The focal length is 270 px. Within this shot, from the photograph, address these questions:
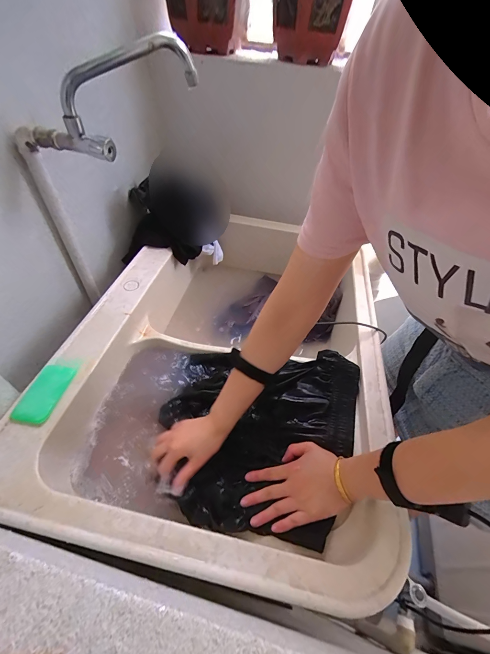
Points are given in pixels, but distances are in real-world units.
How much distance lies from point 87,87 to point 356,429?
2.232 feet

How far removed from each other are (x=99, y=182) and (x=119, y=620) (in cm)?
75.8

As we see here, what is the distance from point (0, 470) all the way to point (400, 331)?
0.70 meters

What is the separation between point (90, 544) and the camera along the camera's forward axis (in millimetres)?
328

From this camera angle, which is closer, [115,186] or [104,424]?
[104,424]

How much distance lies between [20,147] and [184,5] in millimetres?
606

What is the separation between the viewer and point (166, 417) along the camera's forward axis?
513 millimetres

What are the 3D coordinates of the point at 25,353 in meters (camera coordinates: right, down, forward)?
(-0.471, 0.056, 0.588)

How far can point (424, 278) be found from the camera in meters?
0.22

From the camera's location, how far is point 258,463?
18.04 inches

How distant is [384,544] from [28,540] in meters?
0.44

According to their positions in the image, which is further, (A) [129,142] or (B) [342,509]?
(A) [129,142]

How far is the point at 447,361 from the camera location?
1.235ft

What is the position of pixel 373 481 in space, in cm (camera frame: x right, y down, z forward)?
(16.3, 19.7, 35.0)

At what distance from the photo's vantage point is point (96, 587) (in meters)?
0.21

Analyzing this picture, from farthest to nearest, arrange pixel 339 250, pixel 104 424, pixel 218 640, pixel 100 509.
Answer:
1. pixel 104 424
2. pixel 100 509
3. pixel 339 250
4. pixel 218 640

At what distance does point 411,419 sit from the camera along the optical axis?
1.715 feet

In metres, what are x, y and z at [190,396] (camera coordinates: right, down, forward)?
(-0.104, 0.132, 0.523)

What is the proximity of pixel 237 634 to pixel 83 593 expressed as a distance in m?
0.12

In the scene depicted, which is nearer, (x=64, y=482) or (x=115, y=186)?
(x=64, y=482)

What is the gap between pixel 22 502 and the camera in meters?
0.35

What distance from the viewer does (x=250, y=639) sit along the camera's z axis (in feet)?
0.66

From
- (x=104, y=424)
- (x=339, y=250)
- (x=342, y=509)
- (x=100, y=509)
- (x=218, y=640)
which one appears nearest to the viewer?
(x=218, y=640)
